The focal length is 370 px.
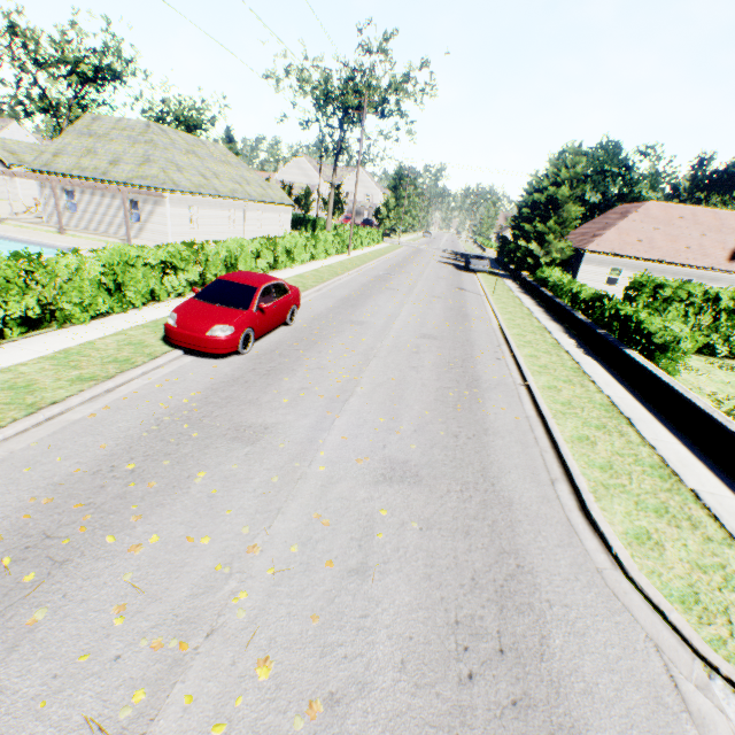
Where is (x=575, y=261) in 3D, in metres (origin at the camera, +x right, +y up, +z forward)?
(17.23, 8.78, 30.38)

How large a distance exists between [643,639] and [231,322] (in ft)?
29.6

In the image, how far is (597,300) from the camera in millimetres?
17312

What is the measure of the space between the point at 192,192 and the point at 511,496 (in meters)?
28.5

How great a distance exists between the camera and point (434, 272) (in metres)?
30.5

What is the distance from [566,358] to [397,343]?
5995 mm

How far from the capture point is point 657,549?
5.10 metres

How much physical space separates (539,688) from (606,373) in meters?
10.9

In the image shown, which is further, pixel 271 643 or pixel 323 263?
pixel 323 263

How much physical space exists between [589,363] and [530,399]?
4.79m

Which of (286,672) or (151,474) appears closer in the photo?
(286,672)

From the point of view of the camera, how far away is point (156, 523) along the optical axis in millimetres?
4516

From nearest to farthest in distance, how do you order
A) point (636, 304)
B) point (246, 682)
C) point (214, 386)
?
1. point (246, 682)
2. point (214, 386)
3. point (636, 304)

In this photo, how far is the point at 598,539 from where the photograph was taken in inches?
208

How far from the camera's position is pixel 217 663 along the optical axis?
128 inches

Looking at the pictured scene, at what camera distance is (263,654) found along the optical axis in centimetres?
336

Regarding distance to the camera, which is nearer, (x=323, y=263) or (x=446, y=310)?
(x=446, y=310)

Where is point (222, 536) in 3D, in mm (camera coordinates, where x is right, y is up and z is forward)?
(-1760, -2053, 4453)

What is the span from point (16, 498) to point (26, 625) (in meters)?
1.92

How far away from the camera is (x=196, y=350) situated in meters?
8.87

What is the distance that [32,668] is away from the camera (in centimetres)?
305

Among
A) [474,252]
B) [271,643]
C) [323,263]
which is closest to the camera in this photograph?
[271,643]

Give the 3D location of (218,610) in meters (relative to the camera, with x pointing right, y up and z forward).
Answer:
(-1.48, -2.42, 3.67)
